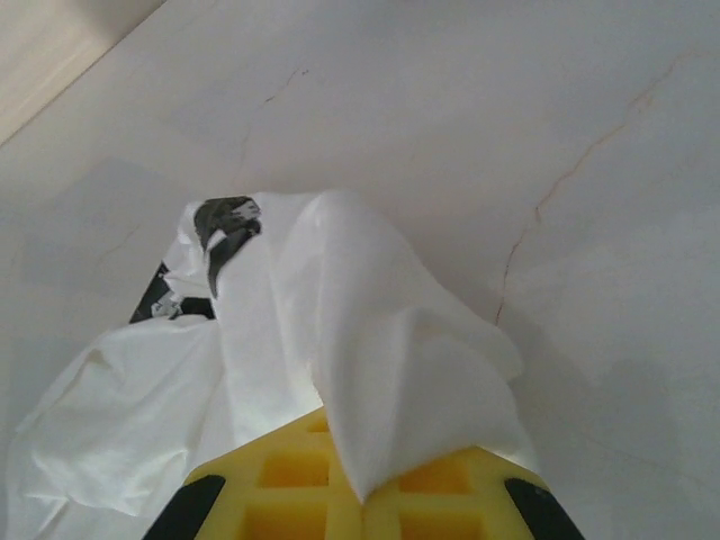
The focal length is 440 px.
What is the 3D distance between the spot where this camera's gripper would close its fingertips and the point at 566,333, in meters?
0.173

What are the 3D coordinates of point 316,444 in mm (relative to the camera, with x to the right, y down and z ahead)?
(-7, 29, 74)

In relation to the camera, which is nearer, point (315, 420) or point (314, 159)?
point (315, 420)

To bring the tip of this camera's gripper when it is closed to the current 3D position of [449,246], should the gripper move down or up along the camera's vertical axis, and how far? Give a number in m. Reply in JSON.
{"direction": "up", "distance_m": 0.048}

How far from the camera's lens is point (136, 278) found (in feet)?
1.423

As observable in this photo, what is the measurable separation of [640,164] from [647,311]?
76 millimetres

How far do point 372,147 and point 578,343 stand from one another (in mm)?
187

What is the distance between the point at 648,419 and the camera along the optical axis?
20.4 cm

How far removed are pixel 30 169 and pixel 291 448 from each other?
2.385ft

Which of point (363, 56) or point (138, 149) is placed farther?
point (138, 149)

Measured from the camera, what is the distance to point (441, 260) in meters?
0.273

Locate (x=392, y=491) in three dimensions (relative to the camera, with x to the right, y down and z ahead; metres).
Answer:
(0.005, 0.031, 0.062)

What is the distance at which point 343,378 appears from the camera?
7.7 centimetres

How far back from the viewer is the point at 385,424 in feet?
0.243

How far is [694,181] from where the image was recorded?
0.214m

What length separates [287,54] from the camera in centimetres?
38.8

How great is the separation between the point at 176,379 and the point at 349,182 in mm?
189

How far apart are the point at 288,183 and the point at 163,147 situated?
0.615 feet

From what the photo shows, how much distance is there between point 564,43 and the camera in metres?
0.262

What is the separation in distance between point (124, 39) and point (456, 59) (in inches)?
18.29

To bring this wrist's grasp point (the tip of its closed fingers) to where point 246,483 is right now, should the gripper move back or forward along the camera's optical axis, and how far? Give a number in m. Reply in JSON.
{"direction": "back", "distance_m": 0.031}

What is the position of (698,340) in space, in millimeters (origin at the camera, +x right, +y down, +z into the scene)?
(156, 32, 201)

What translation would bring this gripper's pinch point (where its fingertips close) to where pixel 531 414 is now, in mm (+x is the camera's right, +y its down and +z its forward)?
(89, 42, 136)

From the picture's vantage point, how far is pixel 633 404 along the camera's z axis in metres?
0.208

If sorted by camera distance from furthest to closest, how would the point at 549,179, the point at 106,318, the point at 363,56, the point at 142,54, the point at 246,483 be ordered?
the point at 142,54 > the point at 106,318 > the point at 363,56 > the point at 549,179 > the point at 246,483

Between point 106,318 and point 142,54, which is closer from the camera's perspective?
point 106,318

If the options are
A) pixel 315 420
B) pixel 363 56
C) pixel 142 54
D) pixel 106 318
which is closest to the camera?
pixel 315 420
